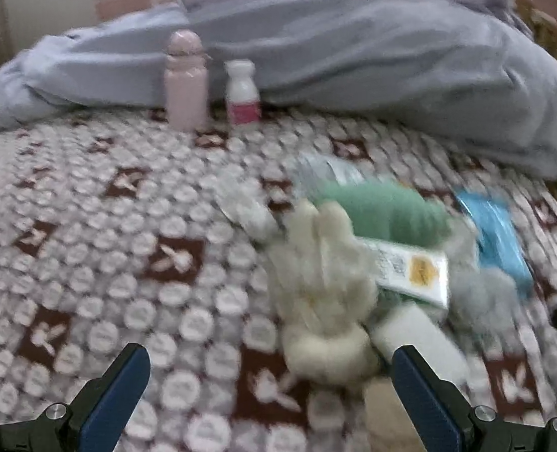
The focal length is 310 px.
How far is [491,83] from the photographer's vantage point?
1.020 feet

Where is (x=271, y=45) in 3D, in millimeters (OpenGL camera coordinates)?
(-9, 273, -409)

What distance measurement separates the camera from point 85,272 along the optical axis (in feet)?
0.82

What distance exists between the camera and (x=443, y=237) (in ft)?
0.75

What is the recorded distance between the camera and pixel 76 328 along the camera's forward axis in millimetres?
203

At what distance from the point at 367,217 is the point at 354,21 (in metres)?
0.34

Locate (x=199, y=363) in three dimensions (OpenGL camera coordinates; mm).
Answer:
(-55, -96, -197)

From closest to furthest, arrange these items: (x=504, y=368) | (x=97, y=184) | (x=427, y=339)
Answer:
(x=427, y=339) < (x=504, y=368) < (x=97, y=184)

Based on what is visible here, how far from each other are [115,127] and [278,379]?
511 millimetres

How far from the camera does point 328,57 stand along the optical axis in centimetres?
39.5

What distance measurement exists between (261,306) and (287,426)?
9.8 cm

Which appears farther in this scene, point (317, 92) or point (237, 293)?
point (317, 92)

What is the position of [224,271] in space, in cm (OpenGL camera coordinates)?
(-4.7, -3.9, -26.6)

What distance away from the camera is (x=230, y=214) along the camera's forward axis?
1.053 ft

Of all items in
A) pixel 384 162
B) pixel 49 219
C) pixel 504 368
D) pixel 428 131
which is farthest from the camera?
pixel 428 131

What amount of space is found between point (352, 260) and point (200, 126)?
0.38 meters

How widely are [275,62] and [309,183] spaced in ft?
0.82

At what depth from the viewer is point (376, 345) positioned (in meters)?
0.17

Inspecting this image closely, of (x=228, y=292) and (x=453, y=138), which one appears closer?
(x=228, y=292)

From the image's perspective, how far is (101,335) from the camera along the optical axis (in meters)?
0.20

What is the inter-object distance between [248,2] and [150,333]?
1.660ft

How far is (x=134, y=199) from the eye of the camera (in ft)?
1.10

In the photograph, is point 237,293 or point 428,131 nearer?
point 237,293
